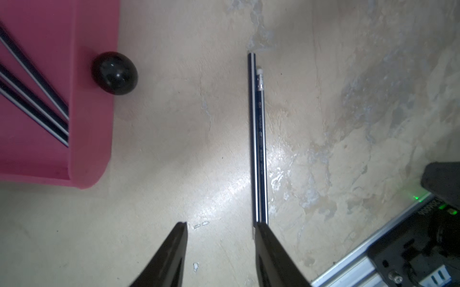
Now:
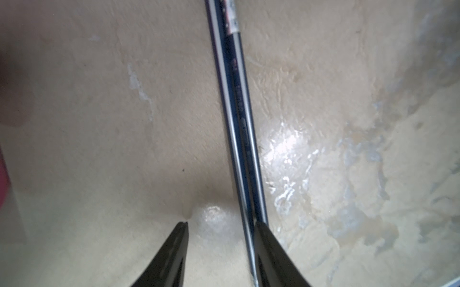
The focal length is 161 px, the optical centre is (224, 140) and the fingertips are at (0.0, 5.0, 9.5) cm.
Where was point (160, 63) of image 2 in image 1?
[220, 97]
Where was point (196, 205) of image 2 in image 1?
[226, 180]
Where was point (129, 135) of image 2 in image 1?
[195, 133]
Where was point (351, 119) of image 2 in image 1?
[313, 139]
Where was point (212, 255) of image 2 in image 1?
[230, 215]
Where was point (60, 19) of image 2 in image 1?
[172, 68]
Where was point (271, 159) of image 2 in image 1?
[272, 156]
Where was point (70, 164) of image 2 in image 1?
[154, 147]
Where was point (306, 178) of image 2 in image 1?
[289, 169]
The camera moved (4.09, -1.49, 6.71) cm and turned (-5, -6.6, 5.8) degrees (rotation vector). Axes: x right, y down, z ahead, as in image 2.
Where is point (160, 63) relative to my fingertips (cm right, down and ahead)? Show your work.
Same point in image 1: (220, 97)
Lens distortion: small
With the camera's turn undone = (220, 97) rotated by (5, 6.6, -5.8) degrees = (234, 81)
Disparity in x = 234 - 160 = 74 px
Pixels from centre = 234 - 224 = 10 px
Depth = (focal length * move right - pixels from centre * move ahead) / disparity = (161 * 4.09 - 10 * 6.71) / 74 = (658.49 - 67.1) / 74 = 591.39 / 74 = 8.0 cm
Right of the camera: about -3.2 cm
Down from the camera: about -3.6 cm
Offset = (right, down, depth) - fingertips = (-3.2, -3.6, 8.0) - (0.0, 5.0, 9.5) = (-3.2, -8.6, -1.5) cm
Would closing now pinch that exact spot? no
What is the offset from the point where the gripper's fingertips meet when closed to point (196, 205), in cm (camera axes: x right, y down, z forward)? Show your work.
Same point in image 1: (226, 180)
Lens distortion: small
With the camera's turn undone = (226, 180) rotated by (5, 6.6, -5.8) degrees = (248, 164)
Disparity in x = 248 - 196 = 52 px
Pixels from centre = 248 - 224 = 24 px
Depth = (focal length * move right - pixels from centre * move ahead) / disparity = (161 * 4.09 - 24 * 6.71) / 52 = (658.49 - 161.04) / 52 = 497.45 / 52 = 9.6 cm
Right of the camera: about -1.7 cm
Down from the camera: about 3.7 cm
Offset = (right, down, depth) - fingertips = (-1.7, 3.7, 9.6) - (0.0, 5.0, 9.5) = (-1.7, -1.3, 0.1) cm
Would closing now pinch that exact spot? maybe
